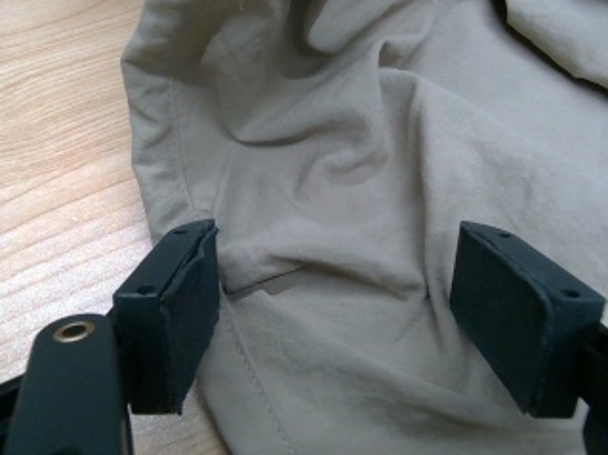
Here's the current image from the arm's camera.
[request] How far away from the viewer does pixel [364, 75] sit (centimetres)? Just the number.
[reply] 12.0
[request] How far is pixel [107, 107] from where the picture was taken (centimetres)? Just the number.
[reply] 14.3
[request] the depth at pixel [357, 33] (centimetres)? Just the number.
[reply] 13.6
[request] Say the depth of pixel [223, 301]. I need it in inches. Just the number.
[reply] 3.7
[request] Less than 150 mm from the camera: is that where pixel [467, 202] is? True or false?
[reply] True
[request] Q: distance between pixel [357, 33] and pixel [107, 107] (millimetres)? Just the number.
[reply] 89
